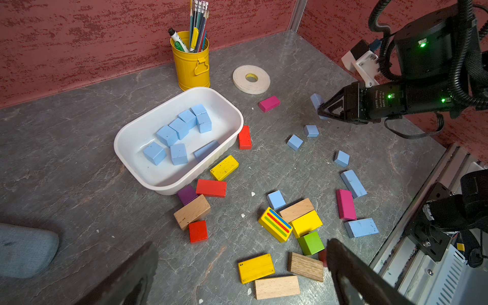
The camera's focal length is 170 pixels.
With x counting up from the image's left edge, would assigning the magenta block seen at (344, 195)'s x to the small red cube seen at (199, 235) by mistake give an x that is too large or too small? too large
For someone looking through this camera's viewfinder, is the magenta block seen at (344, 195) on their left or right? right
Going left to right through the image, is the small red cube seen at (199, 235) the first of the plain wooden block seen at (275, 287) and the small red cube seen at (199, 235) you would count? yes
